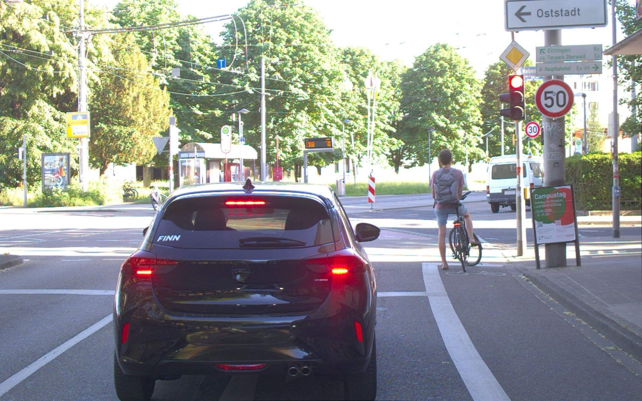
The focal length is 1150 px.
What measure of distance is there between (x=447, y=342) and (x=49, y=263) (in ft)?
33.1

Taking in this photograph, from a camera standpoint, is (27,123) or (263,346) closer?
(263,346)

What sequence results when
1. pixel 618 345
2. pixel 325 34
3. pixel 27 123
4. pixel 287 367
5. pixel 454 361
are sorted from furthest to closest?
pixel 325 34
pixel 27 123
pixel 618 345
pixel 454 361
pixel 287 367

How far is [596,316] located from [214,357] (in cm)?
563

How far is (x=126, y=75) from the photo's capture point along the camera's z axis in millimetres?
63814

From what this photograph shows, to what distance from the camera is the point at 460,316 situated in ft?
40.1

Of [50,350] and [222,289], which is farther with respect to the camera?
[50,350]

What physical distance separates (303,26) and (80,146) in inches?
787

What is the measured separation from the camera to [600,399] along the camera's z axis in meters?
7.77

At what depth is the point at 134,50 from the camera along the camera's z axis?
63.4 meters

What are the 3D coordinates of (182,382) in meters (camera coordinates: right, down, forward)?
(-0.88, 1.19, 7.39)

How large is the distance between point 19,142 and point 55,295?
46.9 meters

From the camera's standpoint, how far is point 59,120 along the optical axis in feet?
197

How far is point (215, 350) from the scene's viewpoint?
6947 mm

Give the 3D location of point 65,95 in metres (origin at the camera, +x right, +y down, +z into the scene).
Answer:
(-13.06, -5.17, 58.93)

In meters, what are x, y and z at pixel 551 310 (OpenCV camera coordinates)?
(2.59, 1.26, 12.77)

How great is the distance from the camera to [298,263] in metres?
6.99

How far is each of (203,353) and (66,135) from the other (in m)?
56.4

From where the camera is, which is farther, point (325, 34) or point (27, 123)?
point (325, 34)

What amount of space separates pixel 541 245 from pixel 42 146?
40514mm

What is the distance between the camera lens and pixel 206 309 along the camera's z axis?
696 cm

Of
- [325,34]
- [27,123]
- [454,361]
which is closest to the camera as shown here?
[454,361]

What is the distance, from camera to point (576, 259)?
64.2 ft
